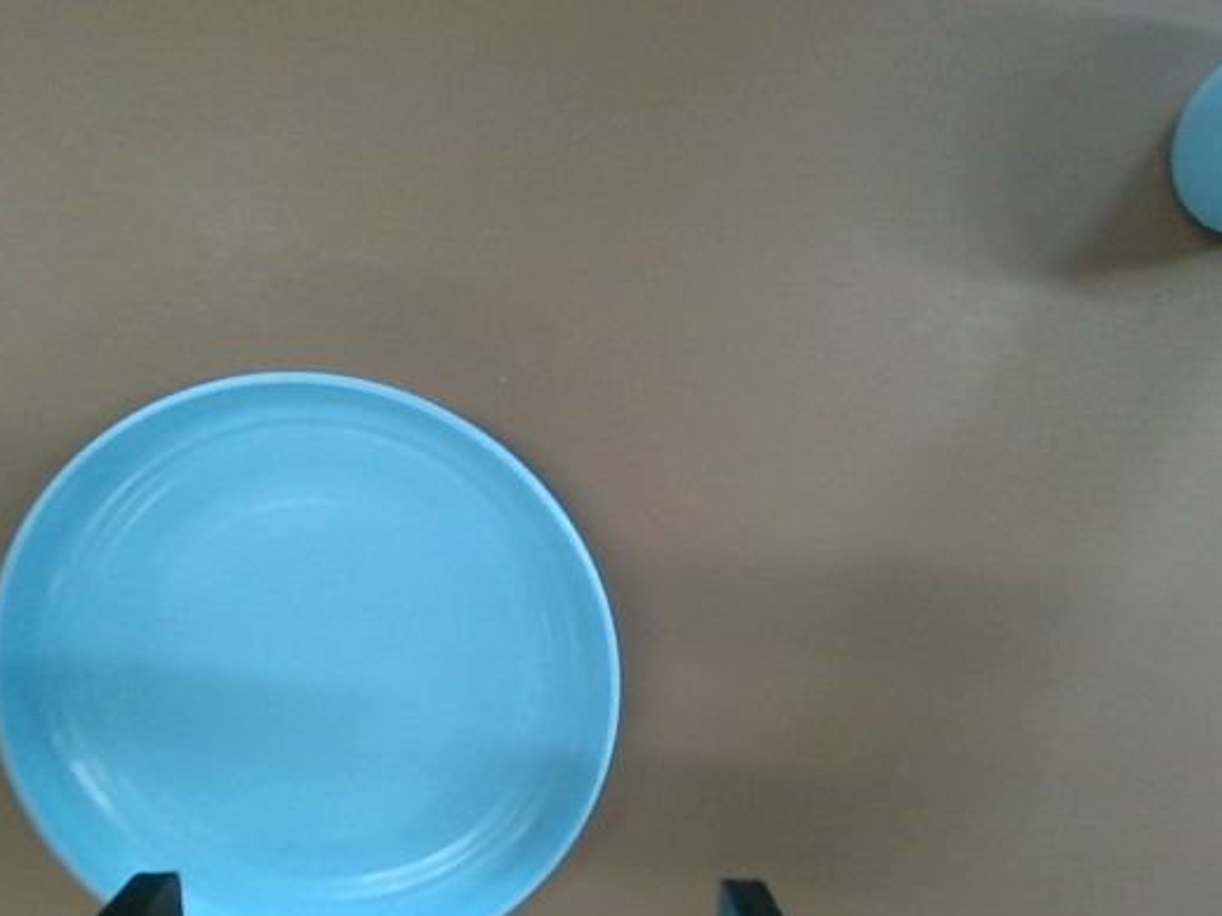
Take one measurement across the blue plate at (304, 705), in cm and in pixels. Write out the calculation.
Real span ≈ 20.1 cm
Edge pixels: (32, 511), (577, 833)
Apparent span = √((577 - 32)² + (833 - 511)²) = 633 px
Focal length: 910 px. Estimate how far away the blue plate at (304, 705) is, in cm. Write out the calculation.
Depth = focal length × real span / apparent span = 910 × 20.1 / 633 = 28.9 cm
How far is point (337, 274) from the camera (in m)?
0.28
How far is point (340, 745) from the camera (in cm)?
30.8
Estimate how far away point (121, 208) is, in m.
0.28
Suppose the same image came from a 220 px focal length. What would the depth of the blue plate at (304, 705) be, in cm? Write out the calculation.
Depth = focal length × real span / apparent span = 220 × 20.1 / 633 = 7.0 cm
